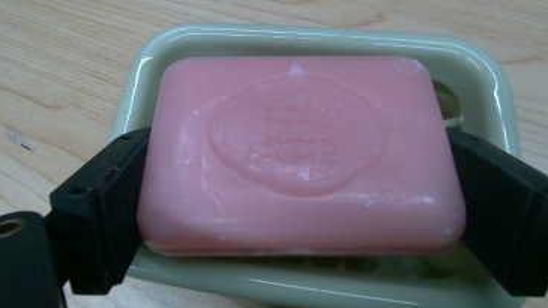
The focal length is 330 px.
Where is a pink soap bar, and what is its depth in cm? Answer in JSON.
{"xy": [301, 167], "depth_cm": 7.3}
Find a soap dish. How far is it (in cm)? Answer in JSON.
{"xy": [394, 283], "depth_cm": 8.3}
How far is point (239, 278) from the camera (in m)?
0.085
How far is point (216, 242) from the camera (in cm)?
8.0
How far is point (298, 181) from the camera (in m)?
0.080
